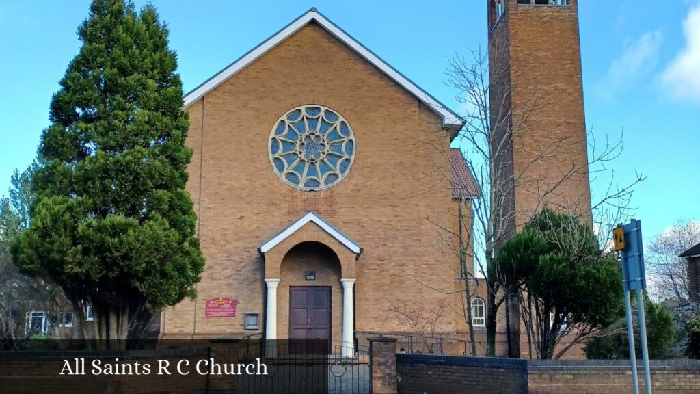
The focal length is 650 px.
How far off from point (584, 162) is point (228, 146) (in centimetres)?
1251

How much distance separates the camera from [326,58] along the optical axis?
22.9 meters

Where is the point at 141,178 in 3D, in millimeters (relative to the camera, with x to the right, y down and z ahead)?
(-4450, -387, 13812)

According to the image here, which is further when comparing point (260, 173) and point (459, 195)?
point (260, 173)

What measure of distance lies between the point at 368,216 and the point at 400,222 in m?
1.10

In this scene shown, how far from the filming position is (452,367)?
12188mm

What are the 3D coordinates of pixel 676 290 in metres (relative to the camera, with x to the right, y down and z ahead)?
(25.59, 7.32, 50.66)

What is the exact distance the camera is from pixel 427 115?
2273 cm

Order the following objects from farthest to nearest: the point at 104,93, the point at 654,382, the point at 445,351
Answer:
the point at 445,351 > the point at 104,93 > the point at 654,382

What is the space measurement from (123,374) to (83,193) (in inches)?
153

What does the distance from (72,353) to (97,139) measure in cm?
452

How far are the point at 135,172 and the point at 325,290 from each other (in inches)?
367

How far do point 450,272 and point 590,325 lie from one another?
8.22 metres

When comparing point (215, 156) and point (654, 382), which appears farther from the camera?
point (215, 156)

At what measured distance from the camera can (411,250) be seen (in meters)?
21.7

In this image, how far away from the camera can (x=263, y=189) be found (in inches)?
857

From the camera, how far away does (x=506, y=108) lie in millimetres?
23219

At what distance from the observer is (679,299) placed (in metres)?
39.3

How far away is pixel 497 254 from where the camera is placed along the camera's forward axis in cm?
1474

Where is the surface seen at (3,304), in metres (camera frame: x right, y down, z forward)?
(-12.04, 3.74, 22.47)

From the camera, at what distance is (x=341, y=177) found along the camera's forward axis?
870 inches

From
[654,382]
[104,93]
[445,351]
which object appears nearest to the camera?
[654,382]
